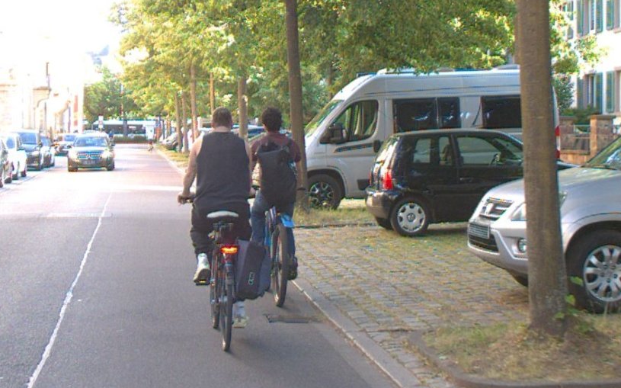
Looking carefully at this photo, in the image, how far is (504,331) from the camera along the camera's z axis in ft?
28.5

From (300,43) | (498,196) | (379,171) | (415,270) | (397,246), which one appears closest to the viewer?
(498,196)

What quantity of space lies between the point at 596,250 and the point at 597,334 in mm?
2176

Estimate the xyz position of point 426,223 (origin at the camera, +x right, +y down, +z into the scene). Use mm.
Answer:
(1628, 395, 17757)

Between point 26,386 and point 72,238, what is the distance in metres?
10.3

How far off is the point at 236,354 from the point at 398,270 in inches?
197

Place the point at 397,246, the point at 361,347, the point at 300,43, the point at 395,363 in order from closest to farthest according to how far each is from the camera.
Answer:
1. the point at 395,363
2. the point at 361,347
3. the point at 397,246
4. the point at 300,43

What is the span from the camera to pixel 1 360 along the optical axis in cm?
837

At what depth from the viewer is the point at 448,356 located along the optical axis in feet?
27.8

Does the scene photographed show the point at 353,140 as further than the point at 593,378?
Yes

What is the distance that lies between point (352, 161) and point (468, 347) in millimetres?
14107

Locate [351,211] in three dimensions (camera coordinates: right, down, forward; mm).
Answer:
(684, 275, 20947)

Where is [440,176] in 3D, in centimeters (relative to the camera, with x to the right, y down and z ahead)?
(182, -24, 1771)

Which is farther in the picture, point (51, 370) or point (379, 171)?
point (379, 171)

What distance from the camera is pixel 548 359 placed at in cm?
793

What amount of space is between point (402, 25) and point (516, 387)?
42.8 feet

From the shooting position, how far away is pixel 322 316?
35.9ft

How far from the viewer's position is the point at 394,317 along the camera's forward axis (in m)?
10.5

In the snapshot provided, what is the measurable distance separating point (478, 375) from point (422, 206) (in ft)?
32.7

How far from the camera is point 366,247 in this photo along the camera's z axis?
53.4ft

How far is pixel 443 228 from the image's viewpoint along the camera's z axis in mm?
18338

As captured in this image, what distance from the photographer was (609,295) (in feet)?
34.3

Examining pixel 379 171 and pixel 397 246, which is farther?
pixel 379 171
